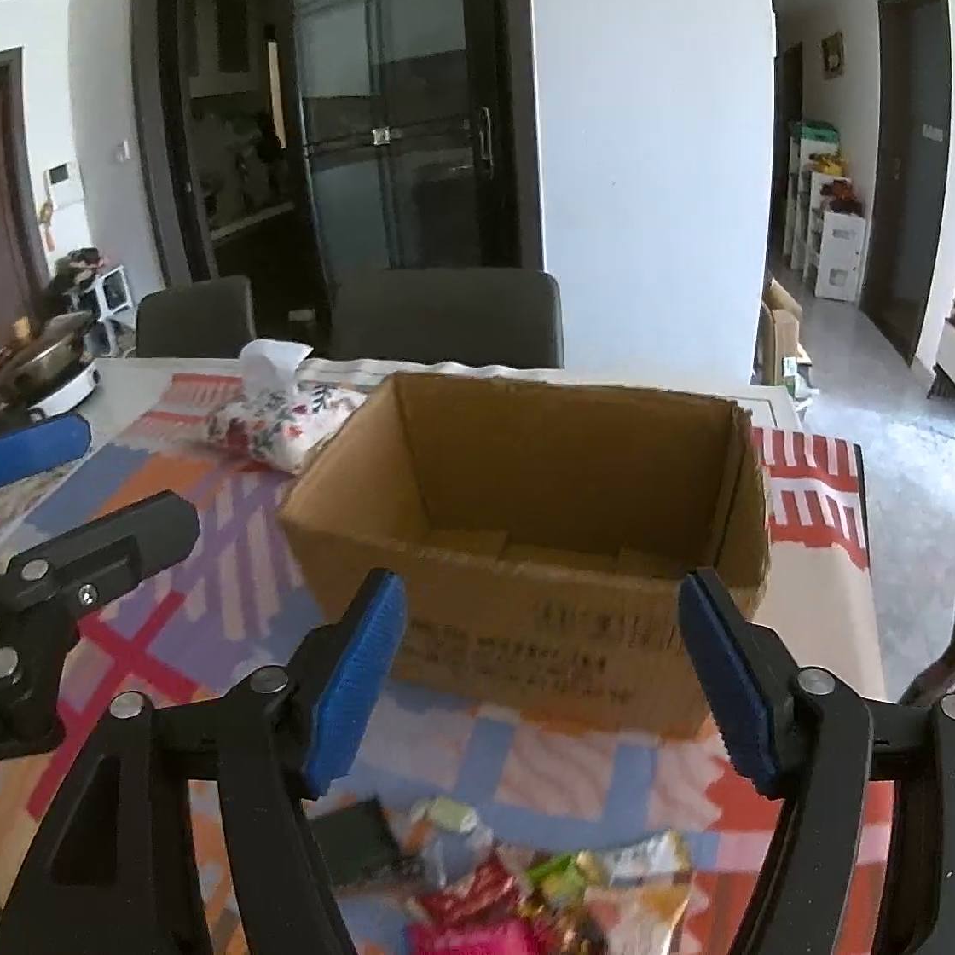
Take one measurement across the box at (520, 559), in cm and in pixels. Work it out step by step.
True span ≈ 19.3 cm
Edges: (503, 702), (543, 383)
Span in pixels = √((543 - 503)² + (702 - 383)²) = 321 px
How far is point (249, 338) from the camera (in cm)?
88.6
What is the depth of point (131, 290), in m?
1.70
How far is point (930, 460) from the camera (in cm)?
158.0
